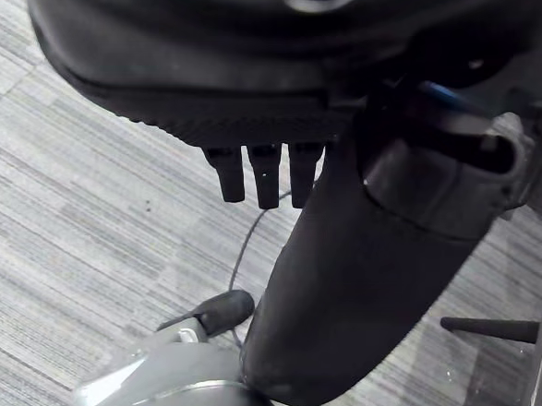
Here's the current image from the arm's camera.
Depth reading at the surface at <222, 139>, in inches? Round it. Just the number.
4
Guess how far the surface at <126, 233> is from the lens. I need it in inches. Round it. Just the number.
24
How far off is the surface at <52, 139> from whoever took this picture, in inches? Round it. Just the number.
26
Let me check the distance from the surface at <261, 402> to the surface at <52, 139>. I need it in inches. Round it. Just the number.
29
please estimate depth for the surface at <261, 402>
I need it in inches. Round it. Just the number.
5
Tell me which of the surface at <80, 102> and the surface at <206, 290> is more distant from the lens.
surface at <80, 102>
